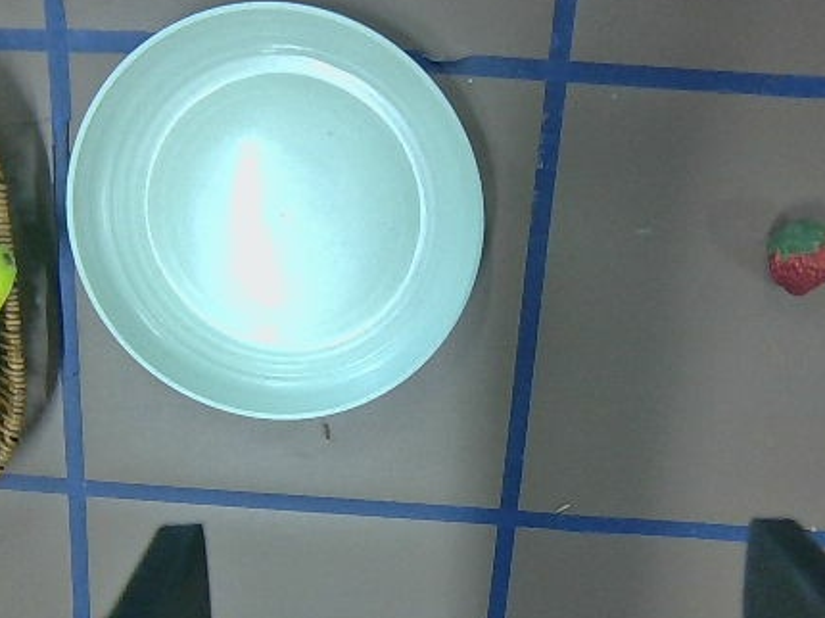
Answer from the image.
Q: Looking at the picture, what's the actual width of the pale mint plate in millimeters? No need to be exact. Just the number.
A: 196
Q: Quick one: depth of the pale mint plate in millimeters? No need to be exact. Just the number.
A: 441
